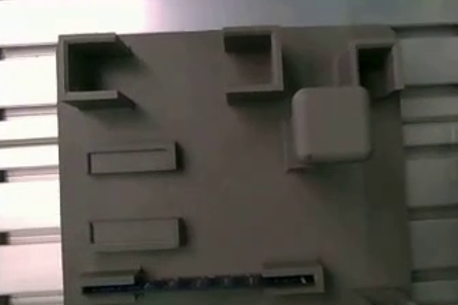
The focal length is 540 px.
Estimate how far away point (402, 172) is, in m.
0.34
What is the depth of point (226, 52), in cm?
34.3
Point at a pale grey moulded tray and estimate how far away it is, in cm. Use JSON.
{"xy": [225, 195], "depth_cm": 33.9}
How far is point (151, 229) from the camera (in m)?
0.33
